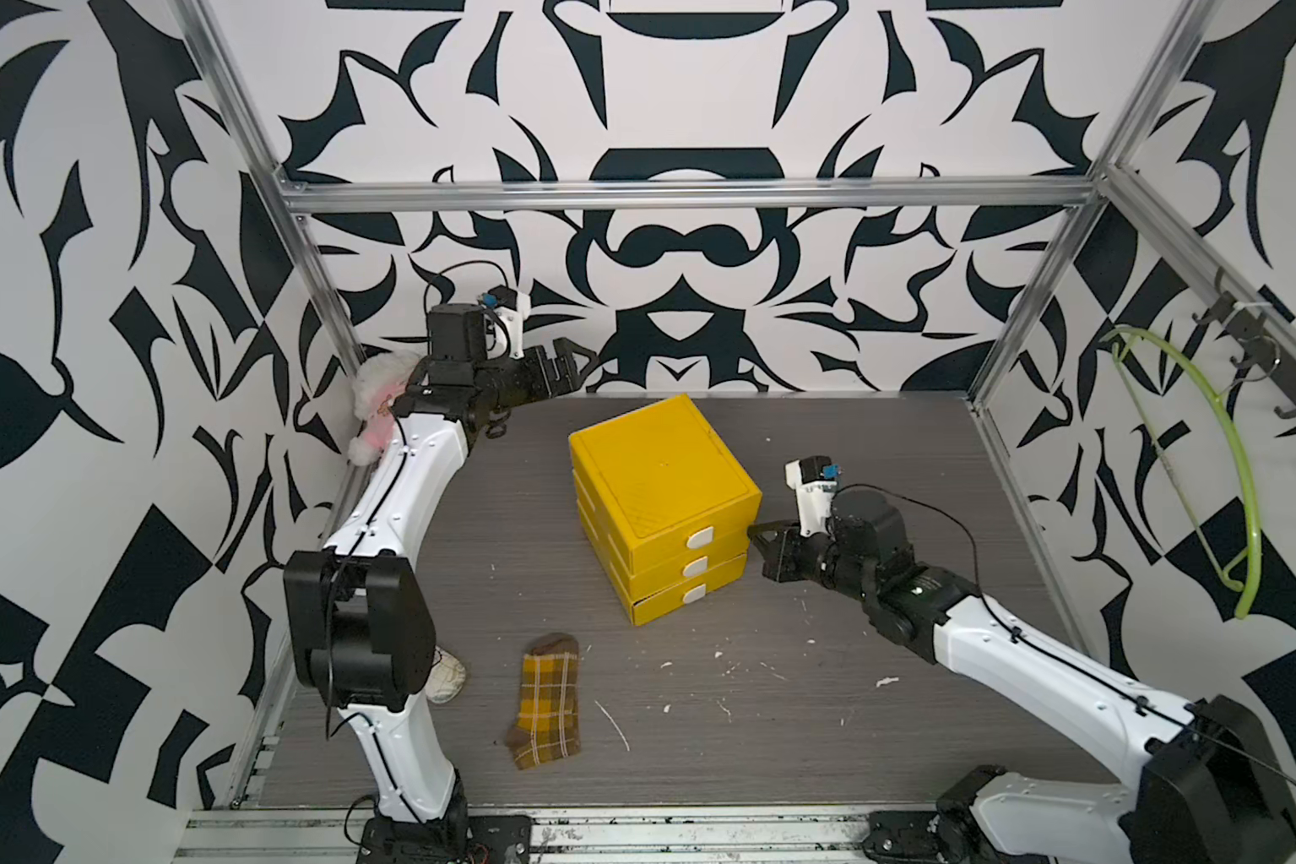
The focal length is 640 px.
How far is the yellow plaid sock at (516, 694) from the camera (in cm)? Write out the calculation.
Endpoints: (509, 744), (523, 643)
Real size ~ 13.1 cm
Size in the image = sqrt((523 - 509)**2 + (744 - 643)**2) = 102 px
Depth = focal length * real size / size in the image = 640 * 13.1 / 102 = 82.2 cm
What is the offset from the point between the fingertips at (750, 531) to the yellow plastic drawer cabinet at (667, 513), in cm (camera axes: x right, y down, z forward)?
-10.8, -2.6, -2.8
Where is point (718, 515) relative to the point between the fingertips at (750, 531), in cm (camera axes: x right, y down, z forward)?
-4.5, -2.3, -3.0
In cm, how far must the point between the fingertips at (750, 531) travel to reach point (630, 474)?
17.3
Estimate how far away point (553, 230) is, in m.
1.006
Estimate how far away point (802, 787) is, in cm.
80.4
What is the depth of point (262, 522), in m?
0.935
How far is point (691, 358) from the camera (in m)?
1.207
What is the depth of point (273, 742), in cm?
84.8
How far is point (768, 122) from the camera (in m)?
0.884
